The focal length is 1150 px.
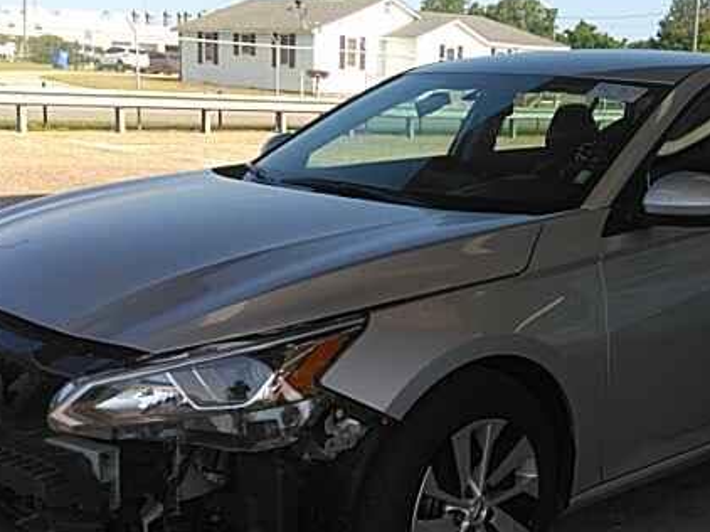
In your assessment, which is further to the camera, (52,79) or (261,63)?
(261,63)

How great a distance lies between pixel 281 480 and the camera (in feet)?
8.95

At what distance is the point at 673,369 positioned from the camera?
143 inches

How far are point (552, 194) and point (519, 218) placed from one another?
24 centimetres

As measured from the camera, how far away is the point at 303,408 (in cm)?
276

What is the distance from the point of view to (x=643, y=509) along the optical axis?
4136mm

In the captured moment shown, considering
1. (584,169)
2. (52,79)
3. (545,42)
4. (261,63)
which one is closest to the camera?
(584,169)

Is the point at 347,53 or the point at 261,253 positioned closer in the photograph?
the point at 261,253

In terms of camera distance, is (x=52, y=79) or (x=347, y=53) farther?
(x=347, y=53)

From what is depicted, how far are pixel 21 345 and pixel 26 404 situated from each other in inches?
5.8

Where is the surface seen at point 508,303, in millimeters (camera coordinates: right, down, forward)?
(423, 104, 3144)

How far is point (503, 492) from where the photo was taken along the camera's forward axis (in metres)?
3.19

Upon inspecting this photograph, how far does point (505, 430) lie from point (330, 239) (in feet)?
2.35

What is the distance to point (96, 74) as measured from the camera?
51875 millimetres

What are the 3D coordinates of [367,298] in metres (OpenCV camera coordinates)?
(0.03, 0.08, 2.93)

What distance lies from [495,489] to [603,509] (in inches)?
44.6

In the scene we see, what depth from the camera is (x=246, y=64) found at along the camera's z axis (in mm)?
54523

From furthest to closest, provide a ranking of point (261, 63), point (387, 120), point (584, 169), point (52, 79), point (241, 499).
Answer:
1. point (261, 63)
2. point (52, 79)
3. point (387, 120)
4. point (584, 169)
5. point (241, 499)

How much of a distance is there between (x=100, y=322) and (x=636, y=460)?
176cm

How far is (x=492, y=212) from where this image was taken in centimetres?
348

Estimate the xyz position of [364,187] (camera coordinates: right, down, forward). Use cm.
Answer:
(3, -27, 393)

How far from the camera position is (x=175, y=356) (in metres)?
2.75

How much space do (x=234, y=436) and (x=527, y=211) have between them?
1.24 metres
